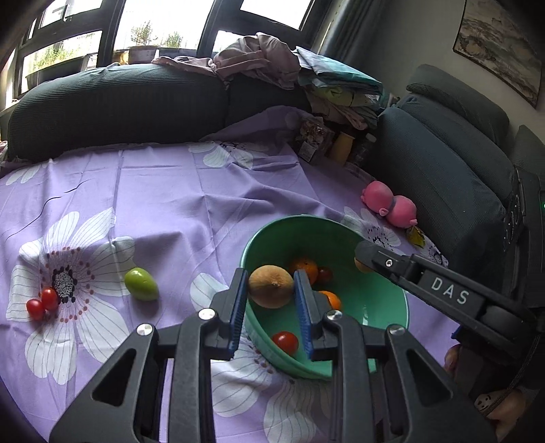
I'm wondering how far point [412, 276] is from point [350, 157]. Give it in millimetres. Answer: 701
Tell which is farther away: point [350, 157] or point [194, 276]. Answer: point [350, 157]
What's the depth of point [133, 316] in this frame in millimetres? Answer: 179
